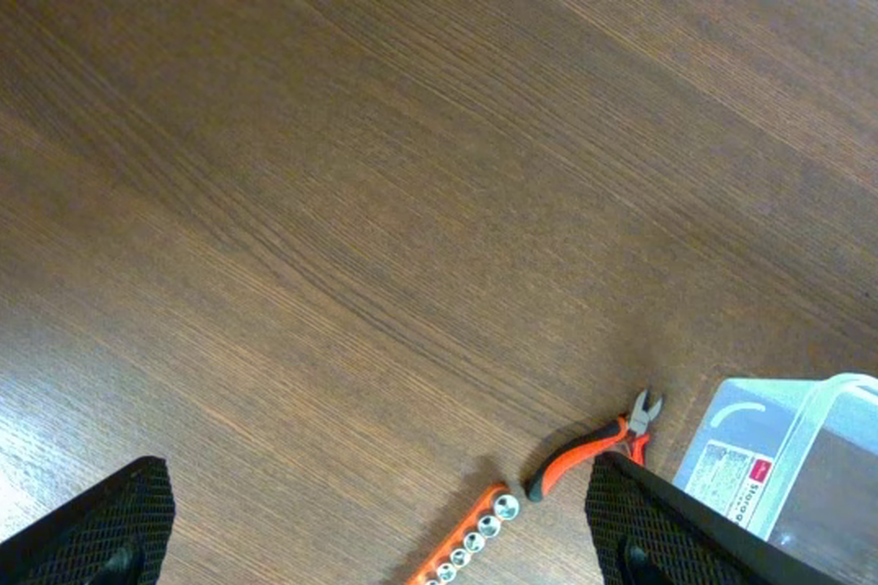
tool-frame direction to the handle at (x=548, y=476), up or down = down
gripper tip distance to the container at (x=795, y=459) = 10.7 inches
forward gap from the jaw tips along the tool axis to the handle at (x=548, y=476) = 7.6 inches
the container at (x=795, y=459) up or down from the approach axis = down
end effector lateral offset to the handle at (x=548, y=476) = right 4.3 inches
